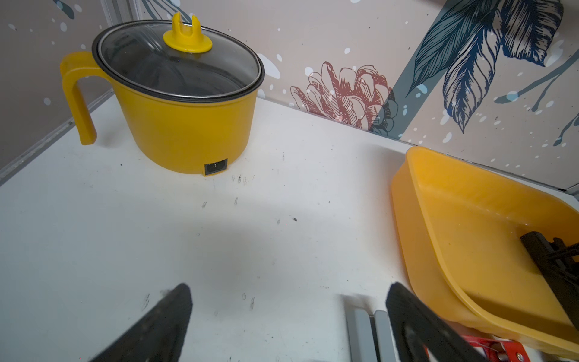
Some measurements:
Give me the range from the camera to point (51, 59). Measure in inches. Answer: 11.6 inches.
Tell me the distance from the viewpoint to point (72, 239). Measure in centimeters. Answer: 20.2 centimeters.
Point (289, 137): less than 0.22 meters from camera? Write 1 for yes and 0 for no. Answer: 0
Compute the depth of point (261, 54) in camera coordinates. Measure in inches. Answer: That's 16.7 inches.
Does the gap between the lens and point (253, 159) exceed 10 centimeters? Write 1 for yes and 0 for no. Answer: 1
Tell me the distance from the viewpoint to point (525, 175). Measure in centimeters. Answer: That's 57.8 centimeters.
